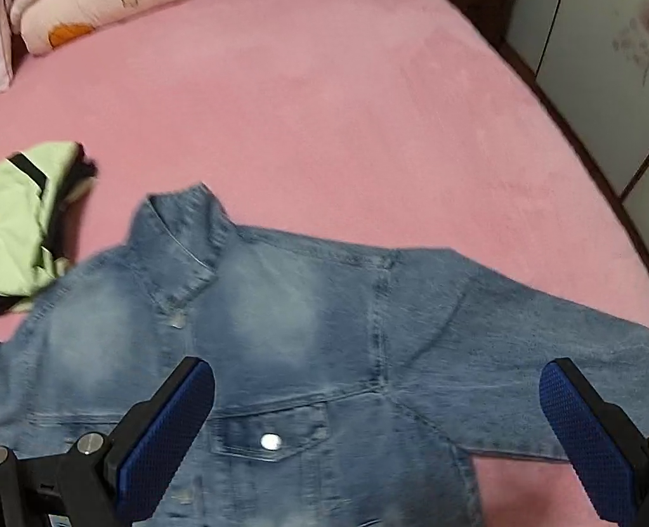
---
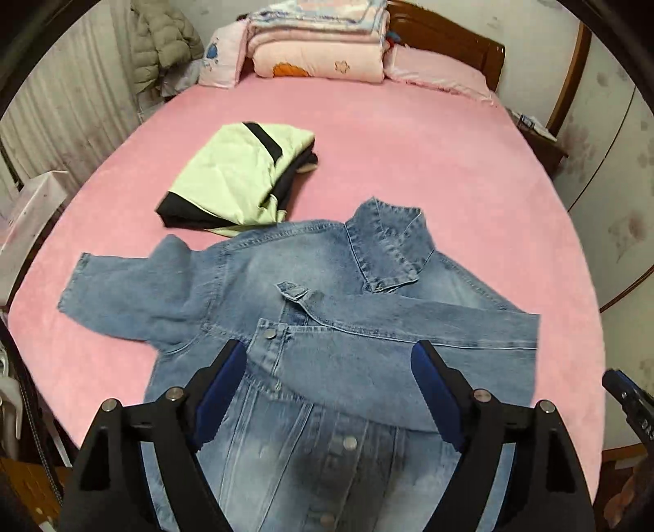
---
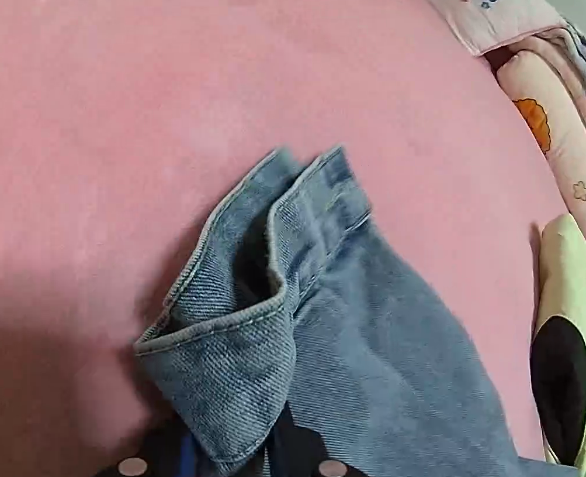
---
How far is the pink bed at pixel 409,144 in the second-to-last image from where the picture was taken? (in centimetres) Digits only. 60.4
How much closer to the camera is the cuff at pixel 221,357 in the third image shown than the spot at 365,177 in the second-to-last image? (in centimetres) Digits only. 43.3
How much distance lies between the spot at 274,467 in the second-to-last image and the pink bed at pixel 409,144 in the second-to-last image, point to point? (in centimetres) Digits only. 76.2
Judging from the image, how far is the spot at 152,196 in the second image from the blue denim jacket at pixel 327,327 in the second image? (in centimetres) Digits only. 53.8
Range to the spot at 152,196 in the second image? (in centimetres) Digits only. 49.7
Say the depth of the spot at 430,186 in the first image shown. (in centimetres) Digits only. 51.0
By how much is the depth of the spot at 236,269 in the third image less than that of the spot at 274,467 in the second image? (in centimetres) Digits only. 12.3
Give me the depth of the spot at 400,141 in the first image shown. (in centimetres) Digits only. 55.9
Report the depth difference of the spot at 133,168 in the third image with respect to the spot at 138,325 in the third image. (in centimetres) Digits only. 2.0
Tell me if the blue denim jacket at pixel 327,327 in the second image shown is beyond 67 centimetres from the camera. No
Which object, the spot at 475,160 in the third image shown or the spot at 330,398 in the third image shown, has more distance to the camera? spot at 475,160 in the third image shown
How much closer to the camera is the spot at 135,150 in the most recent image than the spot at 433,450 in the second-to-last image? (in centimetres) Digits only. 12.3
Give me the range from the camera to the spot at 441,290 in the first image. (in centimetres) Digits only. 39.5
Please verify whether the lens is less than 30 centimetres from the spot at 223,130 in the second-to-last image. No
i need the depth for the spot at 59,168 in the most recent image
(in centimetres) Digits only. 10.0
